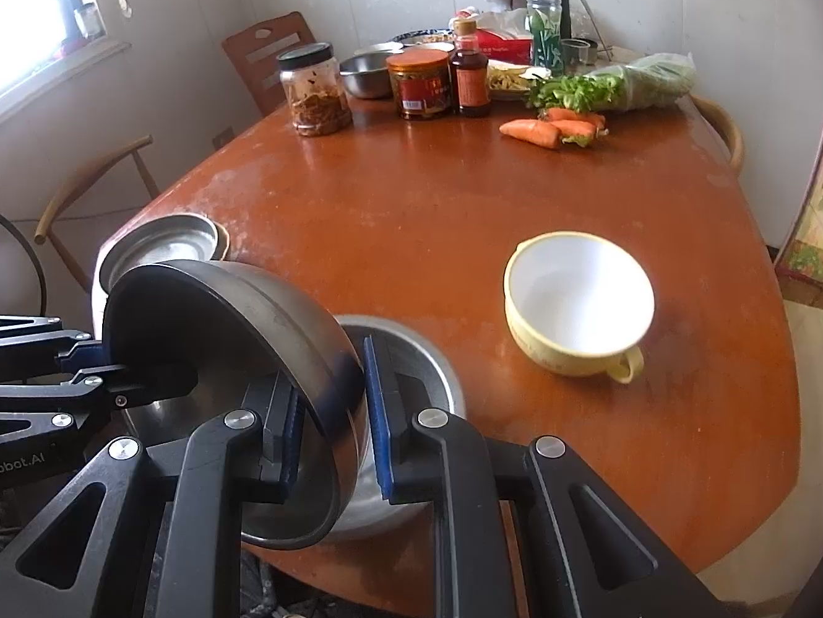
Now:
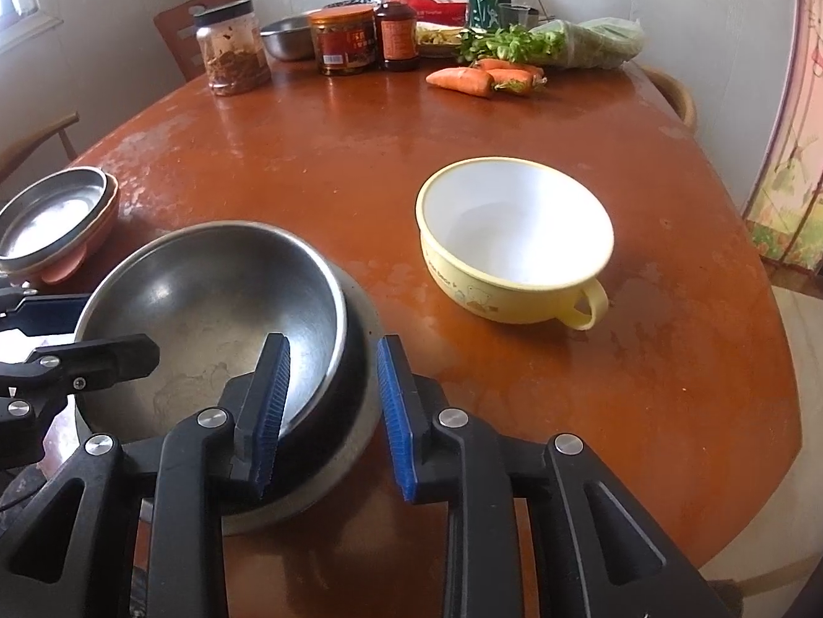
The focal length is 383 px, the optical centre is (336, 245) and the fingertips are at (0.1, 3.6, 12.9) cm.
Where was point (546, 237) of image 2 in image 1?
[600, 305]
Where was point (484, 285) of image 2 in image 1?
[552, 352]
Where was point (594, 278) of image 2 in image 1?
[635, 345]
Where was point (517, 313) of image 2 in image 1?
[575, 369]
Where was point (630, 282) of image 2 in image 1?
[666, 337]
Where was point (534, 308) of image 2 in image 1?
[587, 366]
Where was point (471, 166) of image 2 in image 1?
[546, 241]
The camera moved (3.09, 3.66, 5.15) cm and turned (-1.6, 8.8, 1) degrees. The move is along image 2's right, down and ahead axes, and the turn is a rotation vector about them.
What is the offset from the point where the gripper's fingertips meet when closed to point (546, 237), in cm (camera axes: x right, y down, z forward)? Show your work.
Same point in image 1: (600, 305)
Lens distortion: too large to triangulate
Depth by eye ≈ 21.7 cm
Right of the camera ≈ 13.3 cm
Down from the camera ≈ -0.5 cm
From the fingertips = (right, down, depth) − fingertips = (13.3, -0.5, 21.7) − (0.1, 3.6, 12.9) = (13.2, -4.1, 8.8) cm
Between the fingers? no
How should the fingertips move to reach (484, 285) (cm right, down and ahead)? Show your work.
Same point in image 1: (552, 352)
Lens distortion: too large to triangulate
Depth by eye ≈ 16.2 cm
Right of the camera ≈ 6.6 cm
Down from the camera ≈ 1.8 cm
From the fingertips = (right, down, depth) − fingertips = (6.6, 1.8, 16.2) − (0.1, 3.6, 12.9) = (6.5, -1.8, 3.3) cm
Between the fingers? no
